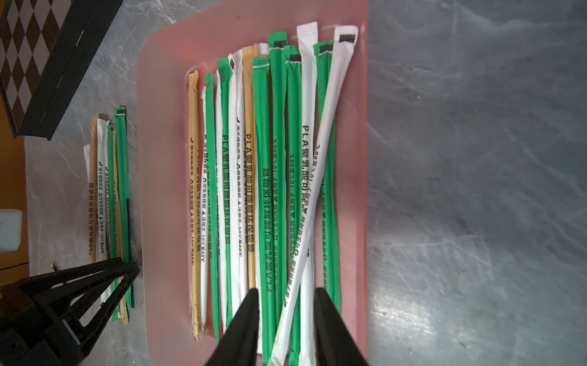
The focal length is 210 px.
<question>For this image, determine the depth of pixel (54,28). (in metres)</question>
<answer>approx. 0.241 metres</answer>
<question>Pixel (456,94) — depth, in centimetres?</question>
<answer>approx. 12.5 centimetres</answer>
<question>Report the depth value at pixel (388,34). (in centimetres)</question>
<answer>approx. 13.7 centimetres</answer>
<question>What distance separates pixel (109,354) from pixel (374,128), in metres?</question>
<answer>approx. 0.434 metres</answer>
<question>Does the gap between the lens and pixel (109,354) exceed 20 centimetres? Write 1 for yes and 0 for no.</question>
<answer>1</answer>
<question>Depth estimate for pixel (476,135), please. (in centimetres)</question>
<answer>approx. 12.2 centimetres</answer>
